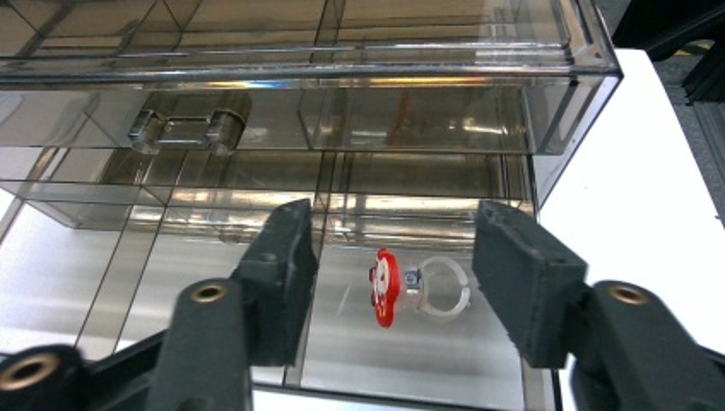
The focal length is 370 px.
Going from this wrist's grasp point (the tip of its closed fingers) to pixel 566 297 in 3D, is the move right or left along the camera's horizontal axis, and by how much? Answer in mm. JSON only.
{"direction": "right", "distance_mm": 30}

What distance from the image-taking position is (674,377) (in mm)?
49

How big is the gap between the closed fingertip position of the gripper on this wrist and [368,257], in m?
0.07

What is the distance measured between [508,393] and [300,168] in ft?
0.48

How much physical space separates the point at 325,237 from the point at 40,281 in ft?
0.50

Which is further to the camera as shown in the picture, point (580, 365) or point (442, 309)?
point (442, 309)

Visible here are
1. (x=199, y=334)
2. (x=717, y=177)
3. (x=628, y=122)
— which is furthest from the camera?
(x=717, y=177)

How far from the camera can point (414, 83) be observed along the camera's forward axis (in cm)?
9.4

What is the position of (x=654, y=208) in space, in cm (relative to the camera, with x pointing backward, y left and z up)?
(-17.8, -14.1, -0.2)

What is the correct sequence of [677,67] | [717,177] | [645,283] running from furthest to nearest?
[677,67]
[717,177]
[645,283]

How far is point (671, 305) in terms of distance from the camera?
15.5 centimetres

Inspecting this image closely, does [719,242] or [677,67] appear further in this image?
[677,67]

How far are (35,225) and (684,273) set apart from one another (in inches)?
13.12

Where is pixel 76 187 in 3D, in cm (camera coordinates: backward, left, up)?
(-16.6, 12.9, 0.8)

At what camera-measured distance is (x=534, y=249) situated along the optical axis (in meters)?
0.07

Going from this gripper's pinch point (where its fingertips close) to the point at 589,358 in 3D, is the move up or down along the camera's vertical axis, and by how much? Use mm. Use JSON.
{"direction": "down", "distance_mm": 21}

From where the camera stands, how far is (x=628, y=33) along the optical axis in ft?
2.83

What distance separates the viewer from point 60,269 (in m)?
0.19

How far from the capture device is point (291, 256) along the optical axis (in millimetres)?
72

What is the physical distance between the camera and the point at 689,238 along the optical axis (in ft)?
0.55

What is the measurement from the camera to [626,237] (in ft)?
0.56

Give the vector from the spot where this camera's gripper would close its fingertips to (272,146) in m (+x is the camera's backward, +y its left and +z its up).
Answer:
(-0.012, 0.039, 0.026)

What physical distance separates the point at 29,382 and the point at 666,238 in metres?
0.22

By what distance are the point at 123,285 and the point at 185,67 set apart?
0.440 ft

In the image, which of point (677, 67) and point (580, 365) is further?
point (677, 67)

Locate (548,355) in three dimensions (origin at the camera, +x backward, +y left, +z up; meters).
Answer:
(-0.073, -0.037, -0.030)

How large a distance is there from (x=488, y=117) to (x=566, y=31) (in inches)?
1.10
